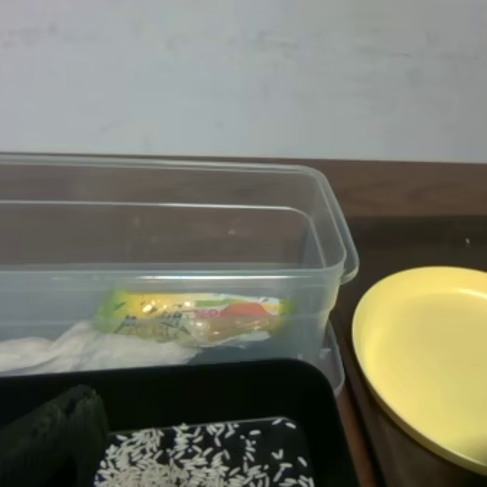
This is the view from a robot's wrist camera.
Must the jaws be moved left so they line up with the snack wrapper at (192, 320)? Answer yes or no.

yes

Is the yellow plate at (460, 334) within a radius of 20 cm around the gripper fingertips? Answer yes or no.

no

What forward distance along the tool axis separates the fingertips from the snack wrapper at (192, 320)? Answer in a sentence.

For the fingertips to be even with the snack wrapper at (192, 320), the arm must advance 177 mm.

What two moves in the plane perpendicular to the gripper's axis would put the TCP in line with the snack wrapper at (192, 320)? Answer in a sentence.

The in-plane displacement from the gripper axis to the snack wrapper at (192, 320) amounts to 69 mm to the left and 104 mm down.

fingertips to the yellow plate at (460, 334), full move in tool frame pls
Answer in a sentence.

Measured from the fingertips in gripper coordinates, the yellow plate at (460, 334) lies 119 mm to the right, 143 mm down and 214 mm forward.

